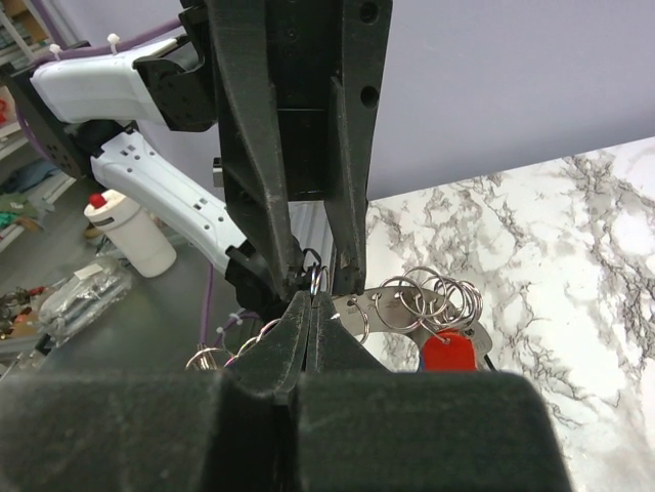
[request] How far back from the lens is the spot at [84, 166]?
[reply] 0.442 m
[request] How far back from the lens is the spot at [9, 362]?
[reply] 0.705 m
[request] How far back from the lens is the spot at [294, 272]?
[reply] 0.151 m
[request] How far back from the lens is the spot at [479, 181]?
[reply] 0.648 m
